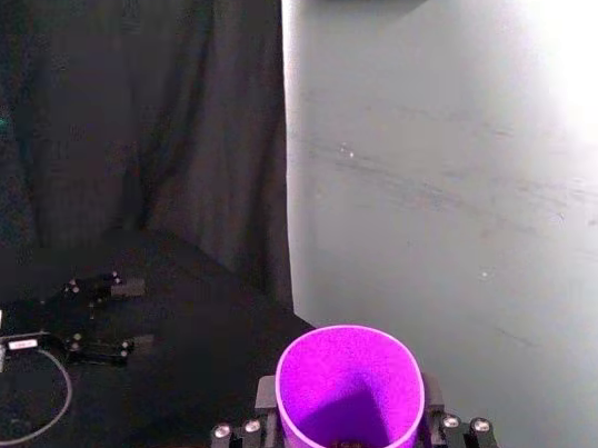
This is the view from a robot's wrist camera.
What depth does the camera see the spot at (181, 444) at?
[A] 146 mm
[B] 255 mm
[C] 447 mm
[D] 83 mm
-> C
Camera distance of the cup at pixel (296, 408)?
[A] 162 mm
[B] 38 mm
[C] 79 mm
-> A
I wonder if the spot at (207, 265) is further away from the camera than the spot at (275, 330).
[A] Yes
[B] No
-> A
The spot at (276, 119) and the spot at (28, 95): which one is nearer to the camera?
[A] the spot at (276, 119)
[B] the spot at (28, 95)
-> B
